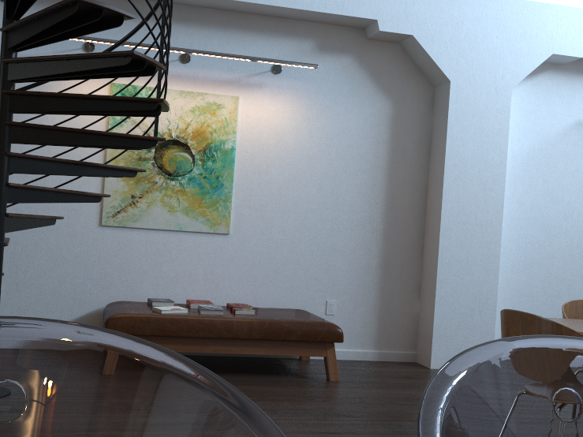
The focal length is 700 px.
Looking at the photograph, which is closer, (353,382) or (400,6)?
(353,382)

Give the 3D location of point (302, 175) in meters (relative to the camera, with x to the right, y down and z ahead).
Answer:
(0.10, -0.38, 6.24)

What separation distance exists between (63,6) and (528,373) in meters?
3.39

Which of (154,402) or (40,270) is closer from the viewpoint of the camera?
(154,402)

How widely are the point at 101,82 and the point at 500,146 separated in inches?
140

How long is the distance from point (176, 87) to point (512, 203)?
3.33 meters

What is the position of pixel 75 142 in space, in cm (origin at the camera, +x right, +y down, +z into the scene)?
(-136, -48, 435)

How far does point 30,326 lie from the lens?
0.68m

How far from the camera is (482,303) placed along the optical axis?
250 inches

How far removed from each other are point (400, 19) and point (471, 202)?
5.65 ft

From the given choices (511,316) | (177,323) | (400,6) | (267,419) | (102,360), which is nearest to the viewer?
(267,419)

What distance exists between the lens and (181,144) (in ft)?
19.5

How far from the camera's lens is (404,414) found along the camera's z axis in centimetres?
452

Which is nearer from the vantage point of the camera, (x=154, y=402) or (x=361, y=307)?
(x=154, y=402)

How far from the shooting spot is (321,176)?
6.28 meters

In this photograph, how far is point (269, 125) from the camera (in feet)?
20.2

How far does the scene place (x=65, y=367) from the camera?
67 centimetres

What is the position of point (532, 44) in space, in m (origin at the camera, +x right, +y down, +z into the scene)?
(2.17, -1.57, 6.48)

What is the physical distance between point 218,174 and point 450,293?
2.30 metres

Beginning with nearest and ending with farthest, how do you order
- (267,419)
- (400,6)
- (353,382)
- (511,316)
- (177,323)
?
(267,419)
(511,316)
(177,323)
(353,382)
(400,6)

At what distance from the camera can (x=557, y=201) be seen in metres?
6.89

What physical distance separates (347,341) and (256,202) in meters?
1.51

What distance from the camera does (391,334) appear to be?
6.45 m
